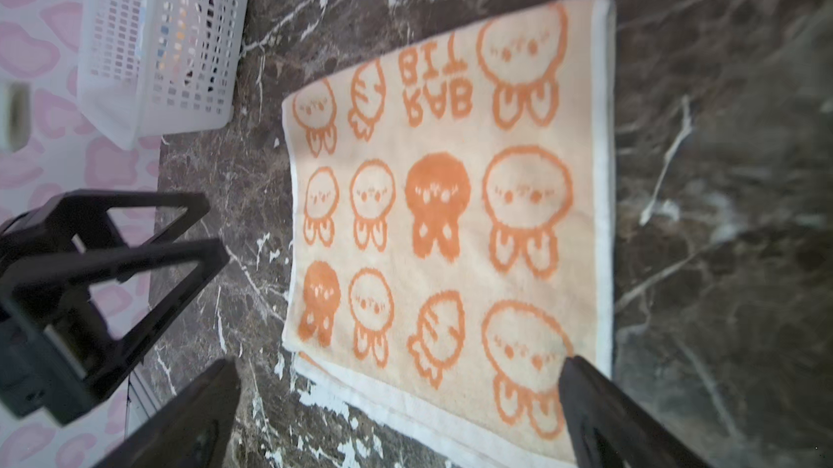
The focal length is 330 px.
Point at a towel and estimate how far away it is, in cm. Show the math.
Pixel: (455, 206)
Endpoints: (447, 455), (448, 33)
Size in the image = √((448 - 447)² + (455 - 33)²) = 422 px
Actual size ≈ 25.0 cm
Depth = focal length × actual size / size in the image = 330 × 25.0 / 422 = 19.5 cm
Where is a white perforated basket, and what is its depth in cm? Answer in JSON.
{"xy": [160, 43], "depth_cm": 31.1}
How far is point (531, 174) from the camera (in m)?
0.18
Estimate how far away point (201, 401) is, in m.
0.08
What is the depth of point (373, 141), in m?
0.26
